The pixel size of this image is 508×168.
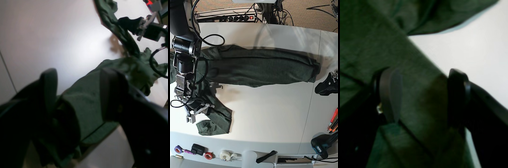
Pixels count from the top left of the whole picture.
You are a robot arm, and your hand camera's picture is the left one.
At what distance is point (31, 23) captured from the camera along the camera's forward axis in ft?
0.839

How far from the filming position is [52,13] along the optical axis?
0.996 feet

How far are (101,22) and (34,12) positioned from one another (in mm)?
255

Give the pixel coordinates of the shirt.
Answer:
(90,93)

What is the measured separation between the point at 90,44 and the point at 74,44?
62 mm

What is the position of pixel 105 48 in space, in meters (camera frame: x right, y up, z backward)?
(0.070, 0.113, -0.409)

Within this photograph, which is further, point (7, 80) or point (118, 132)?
point (118, 132)

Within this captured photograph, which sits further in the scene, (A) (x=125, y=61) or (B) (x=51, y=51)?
(A) (x=125, y=61)

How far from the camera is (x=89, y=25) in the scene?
15.41 inches

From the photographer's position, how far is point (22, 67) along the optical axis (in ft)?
0.699

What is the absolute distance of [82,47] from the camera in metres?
0.335

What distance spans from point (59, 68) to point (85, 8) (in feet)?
0.855

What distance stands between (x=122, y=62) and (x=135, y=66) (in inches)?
2.42

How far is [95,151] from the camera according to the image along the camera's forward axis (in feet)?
0.830

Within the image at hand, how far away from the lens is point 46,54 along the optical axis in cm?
25.5

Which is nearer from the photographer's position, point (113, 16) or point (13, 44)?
point (13, 44)

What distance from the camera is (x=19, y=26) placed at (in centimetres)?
23.7

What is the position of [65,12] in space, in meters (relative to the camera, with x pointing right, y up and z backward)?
(-0.051, 0.191, -0.336)
